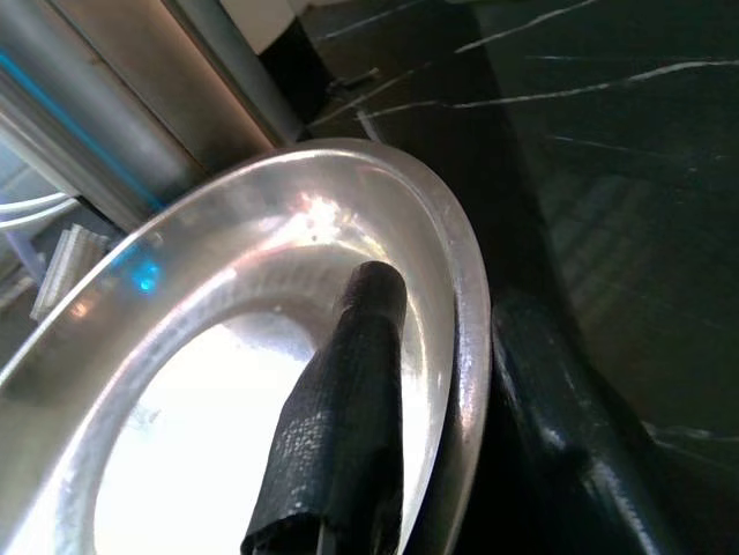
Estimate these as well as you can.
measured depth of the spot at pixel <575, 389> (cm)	6.6
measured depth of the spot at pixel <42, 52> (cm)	18.3
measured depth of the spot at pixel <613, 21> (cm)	20.6
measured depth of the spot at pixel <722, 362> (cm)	9.4
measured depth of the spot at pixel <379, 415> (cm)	6.2
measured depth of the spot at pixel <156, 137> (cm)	20.9
